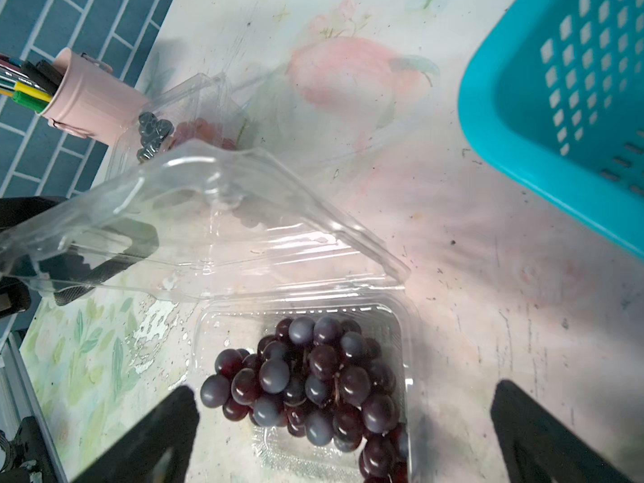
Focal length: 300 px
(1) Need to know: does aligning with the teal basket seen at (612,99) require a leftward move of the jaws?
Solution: no
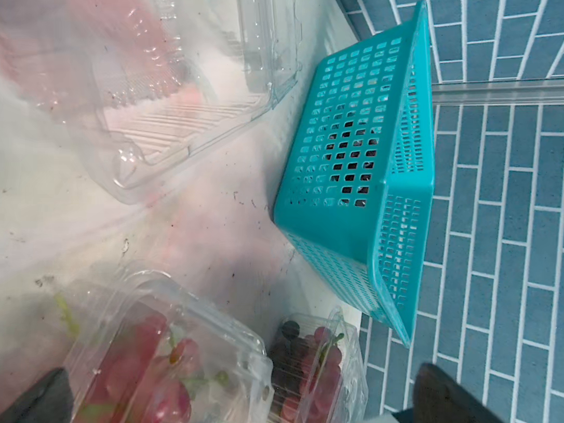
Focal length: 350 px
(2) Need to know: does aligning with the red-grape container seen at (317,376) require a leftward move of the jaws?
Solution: no
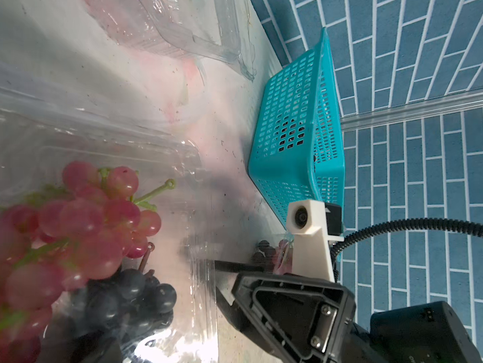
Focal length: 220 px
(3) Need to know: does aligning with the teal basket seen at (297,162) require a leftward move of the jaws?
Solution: no
